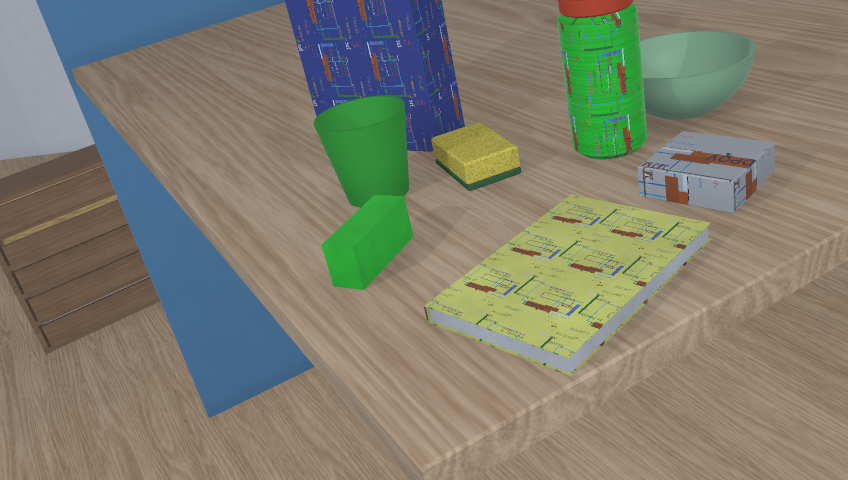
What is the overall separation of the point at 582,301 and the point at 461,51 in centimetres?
69.2

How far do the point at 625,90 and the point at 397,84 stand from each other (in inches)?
9.35

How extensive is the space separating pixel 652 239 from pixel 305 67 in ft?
1.500

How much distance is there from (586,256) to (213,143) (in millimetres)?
592

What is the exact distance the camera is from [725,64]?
86.0 cm

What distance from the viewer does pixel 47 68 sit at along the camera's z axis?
12.524 feet

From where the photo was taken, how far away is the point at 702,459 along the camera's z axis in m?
1.576

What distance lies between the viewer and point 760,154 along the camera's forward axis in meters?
0.673

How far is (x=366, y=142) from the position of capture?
751 millimetres

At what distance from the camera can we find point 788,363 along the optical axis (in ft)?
5.768

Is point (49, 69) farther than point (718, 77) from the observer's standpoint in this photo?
Yes

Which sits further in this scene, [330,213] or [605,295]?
[330,213]

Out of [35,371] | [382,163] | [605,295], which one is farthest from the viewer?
[35,371]

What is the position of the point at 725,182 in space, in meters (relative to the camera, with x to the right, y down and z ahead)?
(0.232, -0.044, 0.647)

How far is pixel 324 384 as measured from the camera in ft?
6.599

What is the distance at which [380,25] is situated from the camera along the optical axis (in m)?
0.835

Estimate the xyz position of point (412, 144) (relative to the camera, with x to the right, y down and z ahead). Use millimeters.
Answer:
(-12, -102, 892)
